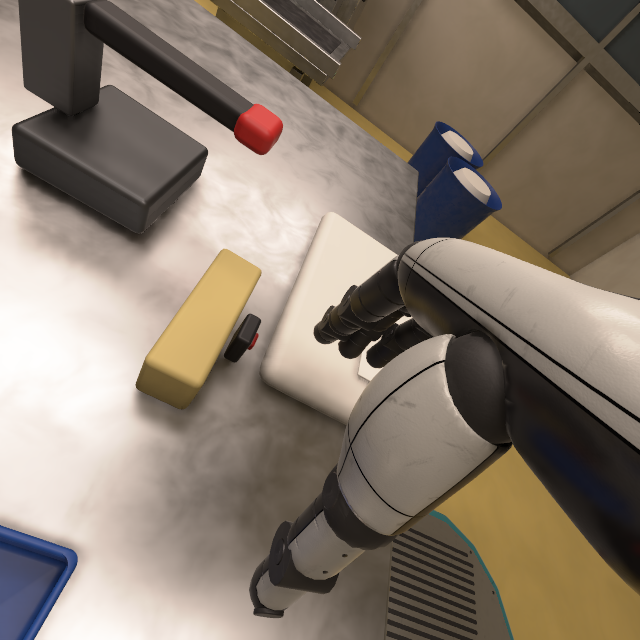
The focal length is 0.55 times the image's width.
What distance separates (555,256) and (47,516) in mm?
4700

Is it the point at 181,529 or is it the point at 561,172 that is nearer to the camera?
the point at 181,529

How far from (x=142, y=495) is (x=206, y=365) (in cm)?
11.1

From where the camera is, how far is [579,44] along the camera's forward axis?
2710 mm

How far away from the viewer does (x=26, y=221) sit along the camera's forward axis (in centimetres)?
35.4

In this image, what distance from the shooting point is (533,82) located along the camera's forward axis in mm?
2956

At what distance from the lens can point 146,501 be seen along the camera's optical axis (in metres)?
0.285

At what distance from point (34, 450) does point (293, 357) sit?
0.225 m

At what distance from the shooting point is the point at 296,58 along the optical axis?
1.460 meters

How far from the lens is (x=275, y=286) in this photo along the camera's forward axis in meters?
0.481

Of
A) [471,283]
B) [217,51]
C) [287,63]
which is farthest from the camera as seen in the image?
[287,63]

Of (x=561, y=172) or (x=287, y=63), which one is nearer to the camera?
(x=287, y=63)

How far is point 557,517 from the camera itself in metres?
1.797

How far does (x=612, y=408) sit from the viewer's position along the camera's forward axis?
0.222ft

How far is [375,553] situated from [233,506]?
6.01 inches

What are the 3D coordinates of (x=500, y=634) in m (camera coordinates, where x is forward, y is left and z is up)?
(1.007, -0.501, -0.872)

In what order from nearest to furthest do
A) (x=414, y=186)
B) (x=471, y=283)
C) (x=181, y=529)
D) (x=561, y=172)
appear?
(x=471, y=283), (x=181, y=529), (x=414, y=186), (x=561, y=172)

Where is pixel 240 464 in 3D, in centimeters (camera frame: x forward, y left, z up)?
(33.6, 7.4, -13.4)

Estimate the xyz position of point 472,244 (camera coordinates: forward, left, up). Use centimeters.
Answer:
(13.6, -5.7, 2.8)

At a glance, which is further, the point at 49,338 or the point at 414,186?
the point at 414,186

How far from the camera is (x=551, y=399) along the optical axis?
3.05 inches

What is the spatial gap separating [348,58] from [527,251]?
2543 mm

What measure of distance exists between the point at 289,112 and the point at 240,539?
78.5cm
